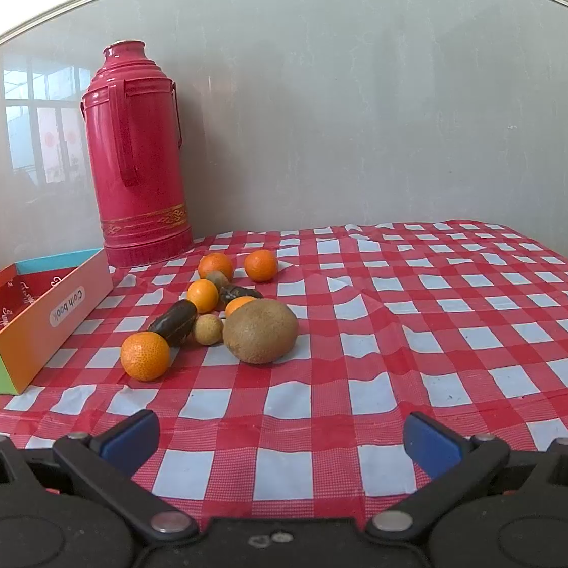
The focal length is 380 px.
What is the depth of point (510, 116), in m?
0.54
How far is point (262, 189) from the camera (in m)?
0.64
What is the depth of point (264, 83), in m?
0.55
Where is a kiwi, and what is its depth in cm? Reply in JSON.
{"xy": [260, 332], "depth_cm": 26.8}
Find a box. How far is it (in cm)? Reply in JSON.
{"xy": [52, 291], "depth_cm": 31.8}
